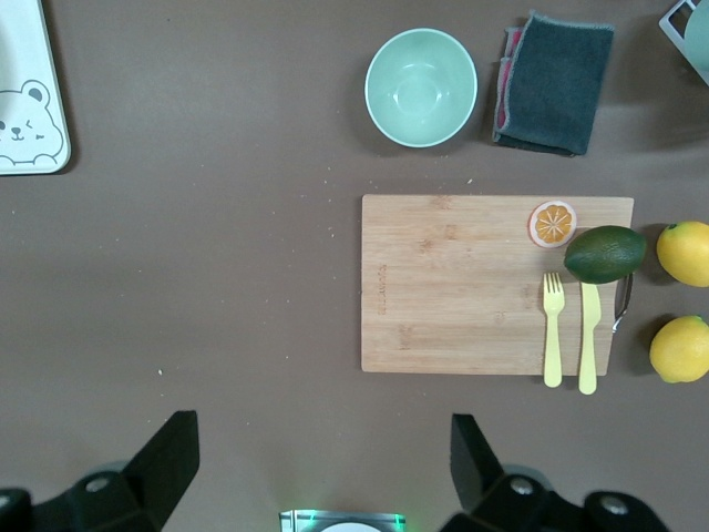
[INFO] cutting board (x, y): (465, 283)
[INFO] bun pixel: not in this picture
